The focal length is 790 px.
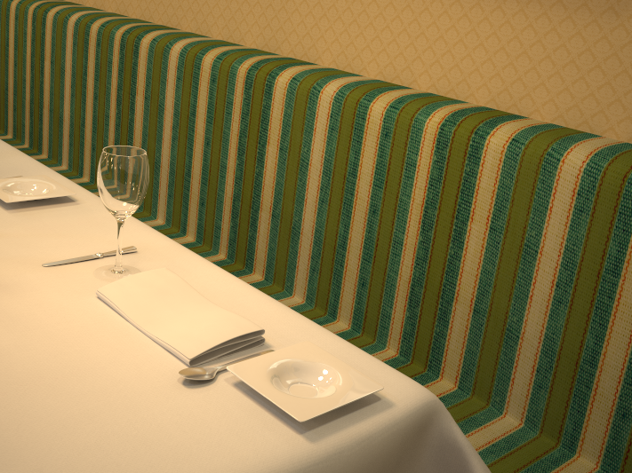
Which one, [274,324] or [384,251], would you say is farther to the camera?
[384,251]

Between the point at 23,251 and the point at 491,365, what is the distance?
3.62 ft

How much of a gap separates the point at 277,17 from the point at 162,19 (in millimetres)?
686

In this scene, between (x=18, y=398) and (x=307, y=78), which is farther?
(x=307, y=78)

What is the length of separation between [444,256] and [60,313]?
103cm

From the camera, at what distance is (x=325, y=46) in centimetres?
242

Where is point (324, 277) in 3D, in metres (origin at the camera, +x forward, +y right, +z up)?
(2.30, 0.02, -0.12)

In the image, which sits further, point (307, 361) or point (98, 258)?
point (98, 258)

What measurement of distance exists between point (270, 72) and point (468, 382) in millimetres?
1075

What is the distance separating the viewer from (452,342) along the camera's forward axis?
1995 mm

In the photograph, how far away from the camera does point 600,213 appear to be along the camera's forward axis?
1.66 m

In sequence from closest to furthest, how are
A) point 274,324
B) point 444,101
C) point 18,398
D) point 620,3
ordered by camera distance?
point 18,398 → point 274,324 → point 620,3 → point 444,101

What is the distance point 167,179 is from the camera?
2.83 metres

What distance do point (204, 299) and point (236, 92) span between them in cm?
129

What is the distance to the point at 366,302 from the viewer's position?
7.19ft

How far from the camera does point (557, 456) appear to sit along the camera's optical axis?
5.84ft

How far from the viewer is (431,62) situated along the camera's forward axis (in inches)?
84.0

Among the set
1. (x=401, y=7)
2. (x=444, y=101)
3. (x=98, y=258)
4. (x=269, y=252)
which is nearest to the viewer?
(x=98, y=258)

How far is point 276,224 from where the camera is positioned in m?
2.42

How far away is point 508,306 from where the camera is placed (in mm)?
1856

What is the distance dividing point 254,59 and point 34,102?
1.52m

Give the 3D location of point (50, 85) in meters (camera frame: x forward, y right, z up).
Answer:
(3.39, -1.16, 0.66)

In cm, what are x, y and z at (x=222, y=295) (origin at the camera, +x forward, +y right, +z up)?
(138, -16, -10)
